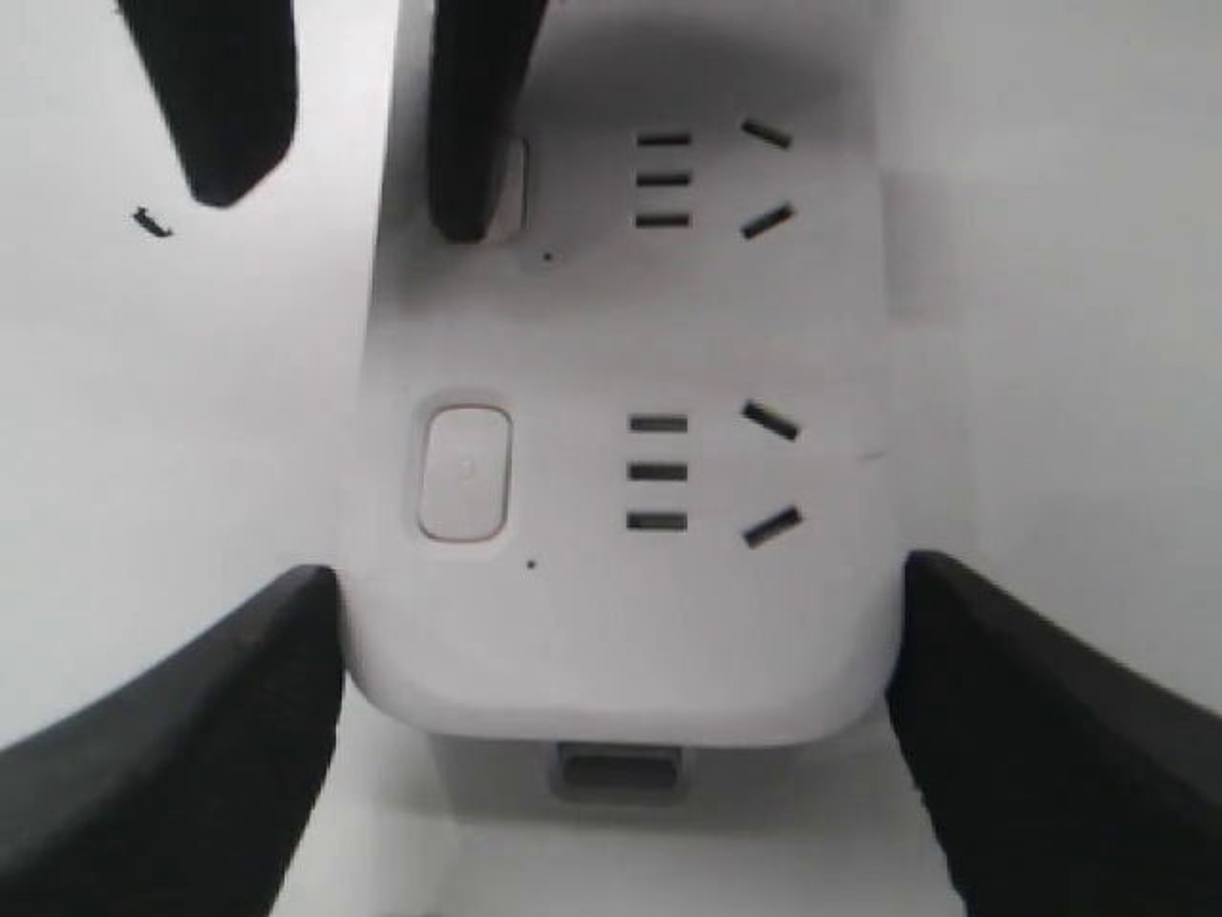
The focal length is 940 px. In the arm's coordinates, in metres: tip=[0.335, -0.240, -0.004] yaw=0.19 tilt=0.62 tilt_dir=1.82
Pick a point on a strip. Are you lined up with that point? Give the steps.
Strip: at (611, 631)
Going straight down, the gripper lands at: (620, 666)
Error right in the image ~ 0.000 m
Error up in the image ~ 0.004 m
Image right, in the arm's axes = (cos(yaw), sin(yaw)) = (cos(0.19), sin(0.19)) = (0.982, 0.189)
Image up, in the arm's axes = (-sin(yaw), cos(yaw)) = (-0.189, 0.982)
Move = error right * image right + error up * image up = 0.000 * (0.982, 0.189) + 0.004 * (-0.189, 0.982) = (-0.001, 0.004) m
Goal = tip + move = (0.335, -0.240) + (-0.001, 0.004) = (0.334, -0.236) m
Distance to move = sqrt((-0.001)**2 + 0.004**2) = 0.004 m
Lined up (within 0.02 m)? 0.004 < 0.02, so yes
